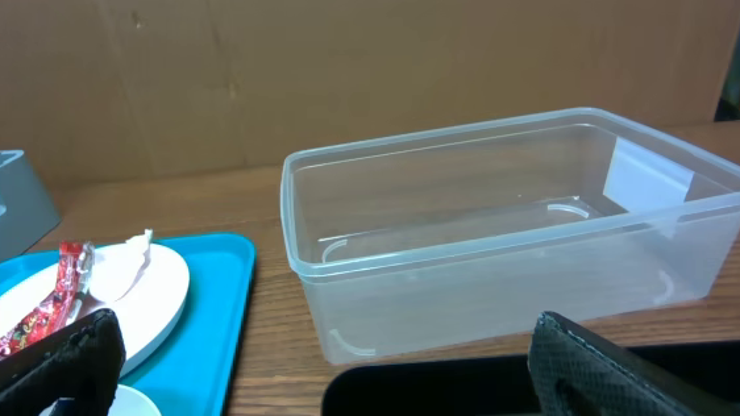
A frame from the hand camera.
how far left right up down to get on the teal tray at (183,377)
Report lengths in cm. No need to be exact. Leave out the unit. Count right and up as positive. (-10, -19)
What advance is still needed to bring the fingertips level with the teal tray in cm? No need to be exact. Leave out the unit. 15
Distance between end-effector fingertips and the plate at (148,310) in cm? No need to be exact. Leave out the unit. 33
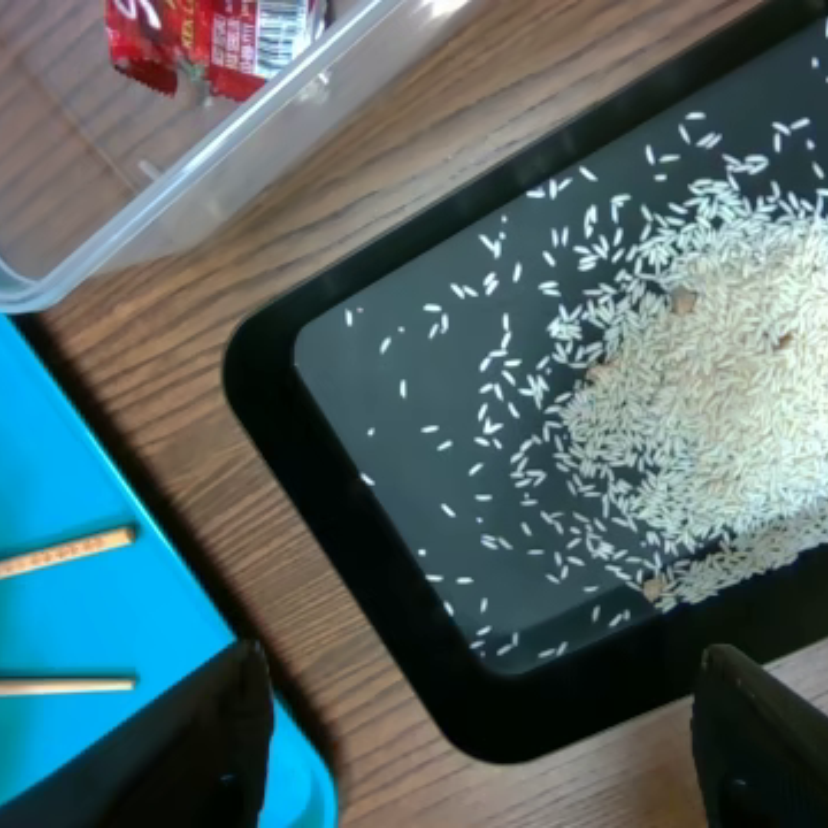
What advance is still needed to bring the fingertips level with the wooden chopstick at (113,539) in cm? No need to be exact. Leave out the unit. 19
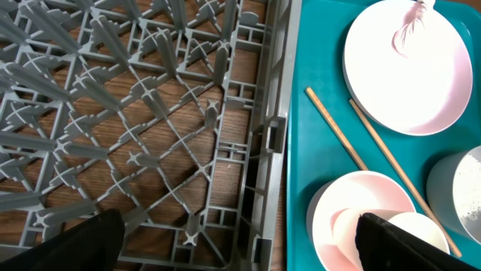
What advance is still needed to bring the fingertips level with the wooden chopstick at (379,142) in cm? No need to be exact. Leave out the unit. 21
